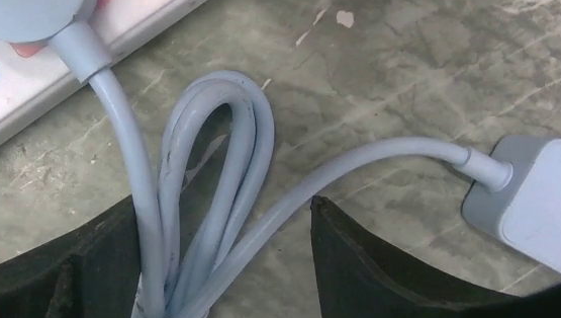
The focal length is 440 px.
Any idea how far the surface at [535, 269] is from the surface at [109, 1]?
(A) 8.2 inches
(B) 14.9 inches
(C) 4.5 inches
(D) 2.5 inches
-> (A)
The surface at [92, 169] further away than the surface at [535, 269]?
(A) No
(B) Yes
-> (A)
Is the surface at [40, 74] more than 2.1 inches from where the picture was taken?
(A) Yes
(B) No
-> (A)
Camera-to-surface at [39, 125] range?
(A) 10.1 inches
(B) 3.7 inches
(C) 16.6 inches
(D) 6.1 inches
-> (D)
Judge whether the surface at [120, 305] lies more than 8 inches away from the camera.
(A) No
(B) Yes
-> (A)
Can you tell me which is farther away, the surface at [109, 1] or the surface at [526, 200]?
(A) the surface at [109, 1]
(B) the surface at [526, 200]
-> (B)
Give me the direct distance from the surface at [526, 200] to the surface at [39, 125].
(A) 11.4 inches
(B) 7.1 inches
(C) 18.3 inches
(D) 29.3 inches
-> (B)
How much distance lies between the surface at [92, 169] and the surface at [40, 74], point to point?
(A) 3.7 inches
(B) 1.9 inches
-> (B)
